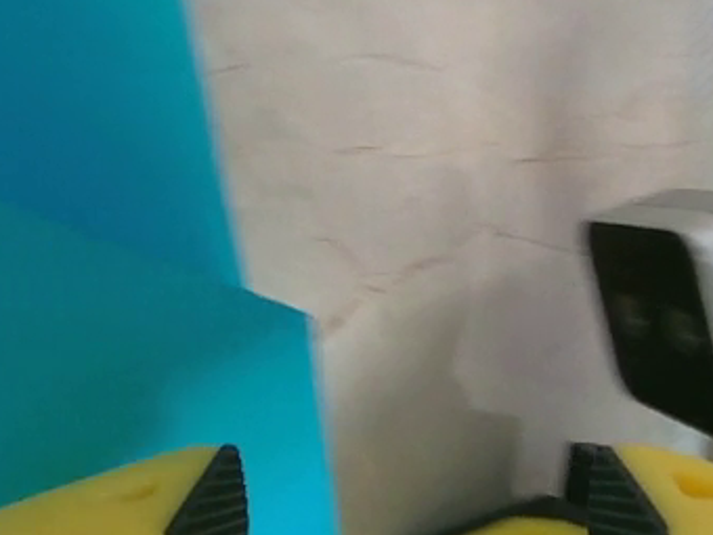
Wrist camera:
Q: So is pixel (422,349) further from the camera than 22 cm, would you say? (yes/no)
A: No
